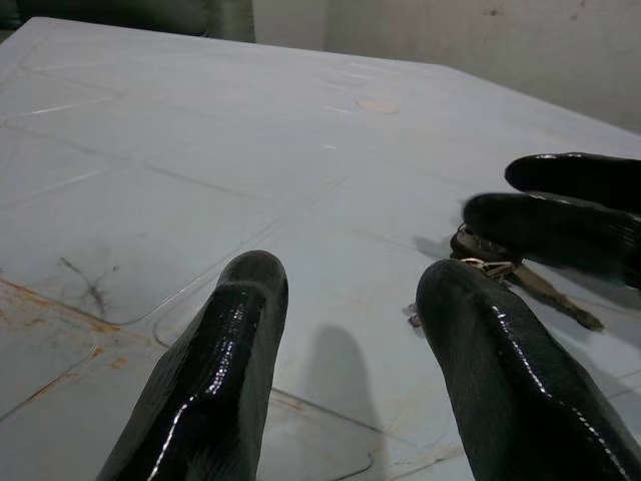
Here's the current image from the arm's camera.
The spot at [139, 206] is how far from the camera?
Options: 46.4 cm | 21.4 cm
21.4 cm
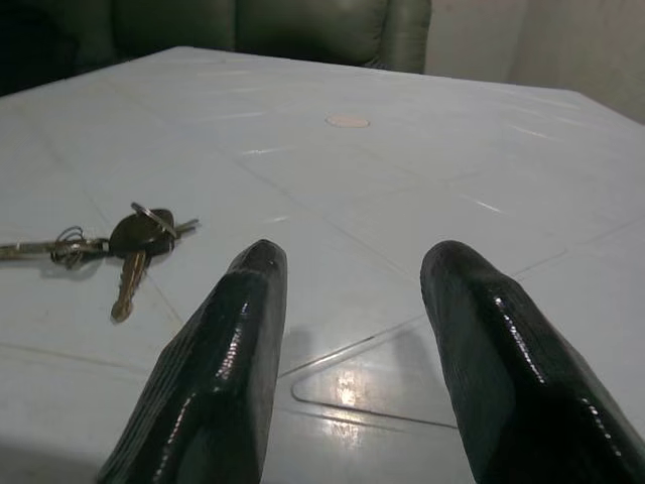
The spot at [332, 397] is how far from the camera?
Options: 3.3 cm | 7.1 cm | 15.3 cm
15.3 cm
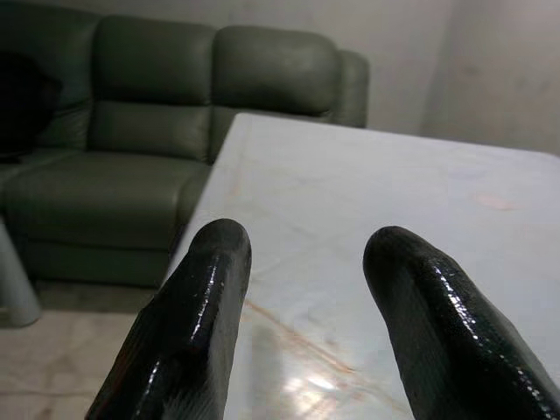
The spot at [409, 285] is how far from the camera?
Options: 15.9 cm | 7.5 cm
7.5 cm
